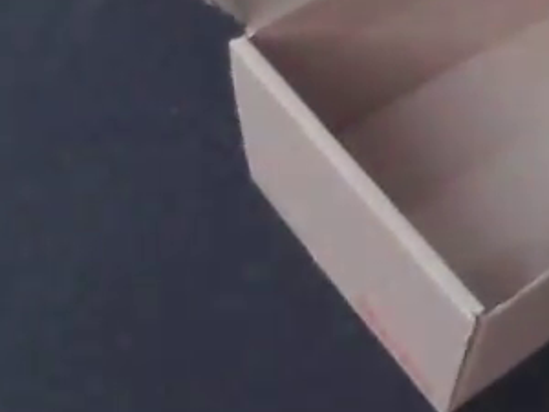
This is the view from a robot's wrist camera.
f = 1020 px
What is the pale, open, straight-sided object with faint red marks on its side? A cardboard box
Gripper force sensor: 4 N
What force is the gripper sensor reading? 4 N
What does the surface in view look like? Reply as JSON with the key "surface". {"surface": "plain and dark, bluish-black"}
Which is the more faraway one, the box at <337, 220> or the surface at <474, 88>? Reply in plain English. Comparing the box at <337, 220> with the surface at <474, 88>, the object at greater depth is the surface at <474, 88>.
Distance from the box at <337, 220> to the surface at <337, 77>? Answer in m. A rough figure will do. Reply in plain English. The actual distance between the surface at <337, 77> and the box at <337, 220> is close to 0.07 meters.
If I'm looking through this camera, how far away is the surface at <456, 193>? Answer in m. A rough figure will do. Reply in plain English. The surface at <456, 193> sits 0.40 meters from the camera.
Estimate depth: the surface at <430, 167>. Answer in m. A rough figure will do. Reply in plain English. The distance from the camera to the surface at <430, 167> comes out to 0.41 meters.
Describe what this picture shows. An open, pale brown cardboard box with faint red marks on one side sits on a dark surface.
